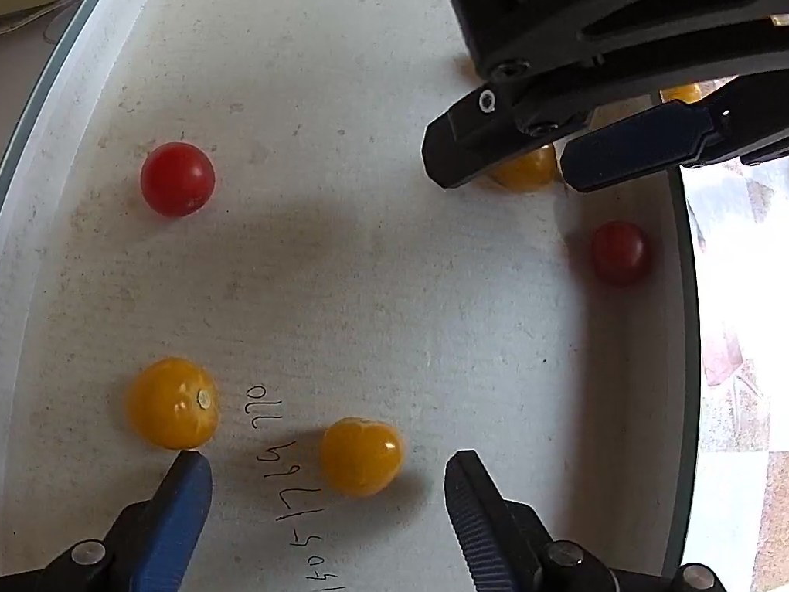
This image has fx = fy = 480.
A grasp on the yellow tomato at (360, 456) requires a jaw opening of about 21 millimeters.
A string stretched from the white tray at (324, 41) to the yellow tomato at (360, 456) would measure 149 millimeters.
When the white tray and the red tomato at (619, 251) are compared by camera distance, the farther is the white tray.
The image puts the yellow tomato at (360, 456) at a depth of 113 millimeters.
